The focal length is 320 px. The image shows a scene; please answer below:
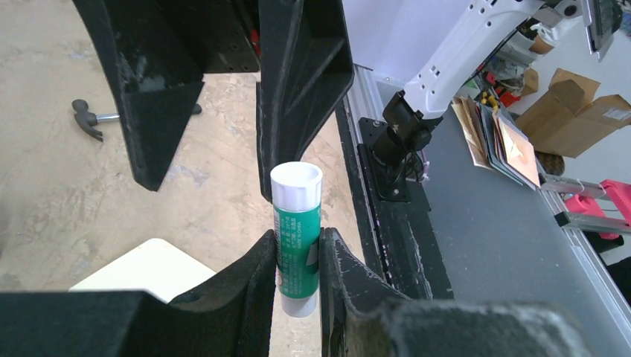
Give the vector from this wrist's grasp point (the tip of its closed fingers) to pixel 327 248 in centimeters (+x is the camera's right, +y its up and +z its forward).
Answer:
(1.1, 0.0, -3.3)

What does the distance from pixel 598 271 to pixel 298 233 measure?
0.87m

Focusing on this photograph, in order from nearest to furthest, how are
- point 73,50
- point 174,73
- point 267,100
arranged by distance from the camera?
point 267,100, point 174,73, point 73,50

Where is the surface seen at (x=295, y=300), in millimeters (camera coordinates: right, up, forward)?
(-11, -53, 143)

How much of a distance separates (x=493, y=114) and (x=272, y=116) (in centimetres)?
82.7

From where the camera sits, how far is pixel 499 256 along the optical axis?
1.983 feet

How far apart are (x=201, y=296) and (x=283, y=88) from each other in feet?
0.27

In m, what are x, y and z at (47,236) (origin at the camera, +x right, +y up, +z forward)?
(-0.294, -0.060, 0.340)

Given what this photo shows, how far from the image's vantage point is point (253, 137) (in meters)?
0.54

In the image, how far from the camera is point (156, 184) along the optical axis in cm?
15.8

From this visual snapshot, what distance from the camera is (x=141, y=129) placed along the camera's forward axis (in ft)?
0.49

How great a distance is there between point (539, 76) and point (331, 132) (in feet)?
9.30

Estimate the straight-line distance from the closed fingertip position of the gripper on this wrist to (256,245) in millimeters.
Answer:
34

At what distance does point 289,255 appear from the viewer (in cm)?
13.5

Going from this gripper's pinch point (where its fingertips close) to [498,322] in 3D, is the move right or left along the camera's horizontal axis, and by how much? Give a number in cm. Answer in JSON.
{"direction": "right", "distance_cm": 2.6}

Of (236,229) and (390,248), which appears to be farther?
(390,248)

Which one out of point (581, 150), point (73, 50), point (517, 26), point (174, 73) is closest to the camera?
point (174, 73)

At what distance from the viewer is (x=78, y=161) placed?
0.40 m

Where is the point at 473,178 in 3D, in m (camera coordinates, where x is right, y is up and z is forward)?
(0.345, 0.007, 0.716)

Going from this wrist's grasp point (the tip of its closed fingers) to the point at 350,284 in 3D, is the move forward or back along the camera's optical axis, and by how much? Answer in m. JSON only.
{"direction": "back", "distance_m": 0.065}

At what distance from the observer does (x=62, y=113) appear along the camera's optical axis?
427 millimetres

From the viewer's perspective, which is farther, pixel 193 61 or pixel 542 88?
pixel 542 88

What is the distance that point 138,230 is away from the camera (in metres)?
0.38

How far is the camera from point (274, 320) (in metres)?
0.39

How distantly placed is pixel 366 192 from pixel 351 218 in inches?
2.71

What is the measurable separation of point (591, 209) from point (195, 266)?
38.86 inches

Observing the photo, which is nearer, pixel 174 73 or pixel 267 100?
pixel 267 100
